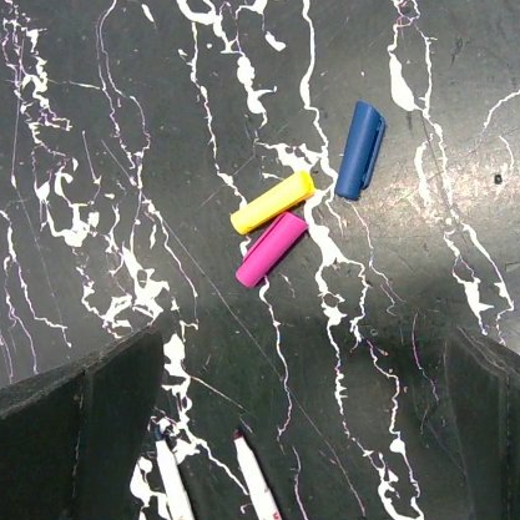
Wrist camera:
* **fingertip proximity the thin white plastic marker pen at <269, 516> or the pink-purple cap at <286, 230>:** The pink-purple cap
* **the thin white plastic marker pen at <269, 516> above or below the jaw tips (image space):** Below
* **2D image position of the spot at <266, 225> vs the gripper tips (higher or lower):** Higher
